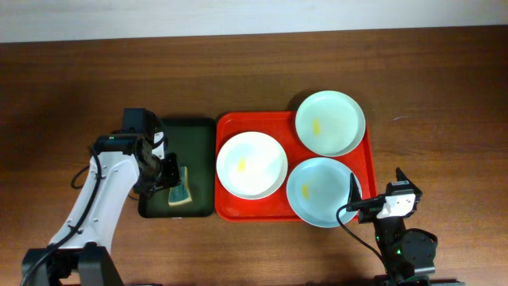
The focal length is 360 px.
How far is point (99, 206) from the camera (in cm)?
47.8
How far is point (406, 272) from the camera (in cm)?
61.8
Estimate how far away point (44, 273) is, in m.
0.409
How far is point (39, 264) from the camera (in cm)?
40.9
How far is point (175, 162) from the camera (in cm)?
75.6
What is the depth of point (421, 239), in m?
0.606
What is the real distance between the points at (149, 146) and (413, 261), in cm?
48.2
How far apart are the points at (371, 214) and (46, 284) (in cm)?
55.3
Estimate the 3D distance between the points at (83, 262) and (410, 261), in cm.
49.2
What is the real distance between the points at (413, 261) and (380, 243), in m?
0.109
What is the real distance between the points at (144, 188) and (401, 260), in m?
0.505
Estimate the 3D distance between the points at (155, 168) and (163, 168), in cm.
3.7
